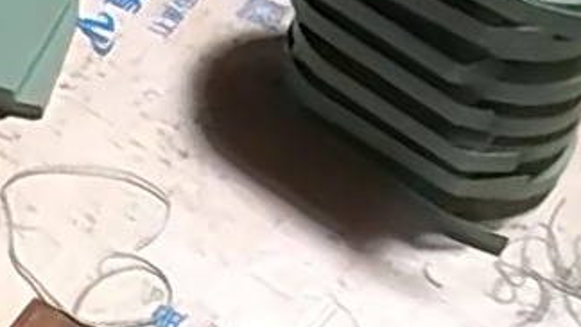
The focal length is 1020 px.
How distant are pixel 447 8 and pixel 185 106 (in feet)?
0.702

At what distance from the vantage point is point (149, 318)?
0.601 metres

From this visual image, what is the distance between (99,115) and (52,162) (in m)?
0.053

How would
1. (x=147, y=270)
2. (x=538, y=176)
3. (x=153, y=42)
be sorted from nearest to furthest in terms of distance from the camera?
(x=147, y=270) < (x=538, y=176) < (x=153, y=42)

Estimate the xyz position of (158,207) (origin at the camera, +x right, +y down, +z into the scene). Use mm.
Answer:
(-85, 29, 661)

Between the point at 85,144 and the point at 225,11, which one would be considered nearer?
the point at 85,144

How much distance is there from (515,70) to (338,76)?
118 millimetres

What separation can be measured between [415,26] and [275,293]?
0.182 m

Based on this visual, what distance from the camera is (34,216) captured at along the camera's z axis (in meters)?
0.636

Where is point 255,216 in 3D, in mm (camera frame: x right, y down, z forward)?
(-23, 34, 669)

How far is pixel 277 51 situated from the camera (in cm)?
78.0

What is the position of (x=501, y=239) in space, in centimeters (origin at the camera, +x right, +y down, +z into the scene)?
(13.4, 4.9, 67.2)

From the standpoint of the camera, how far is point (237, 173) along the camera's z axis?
691mm

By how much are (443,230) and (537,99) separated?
10.5cm

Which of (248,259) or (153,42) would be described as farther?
(153,42)

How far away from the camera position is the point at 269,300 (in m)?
0.624

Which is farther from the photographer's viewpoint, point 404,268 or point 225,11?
point 225,11

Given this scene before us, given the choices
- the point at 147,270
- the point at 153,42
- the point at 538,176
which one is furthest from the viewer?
the point at 153,42

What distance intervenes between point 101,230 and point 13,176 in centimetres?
7.5

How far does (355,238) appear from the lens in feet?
2.180

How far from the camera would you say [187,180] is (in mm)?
680

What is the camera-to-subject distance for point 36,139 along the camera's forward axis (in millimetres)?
686

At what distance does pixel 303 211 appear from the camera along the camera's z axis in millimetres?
679
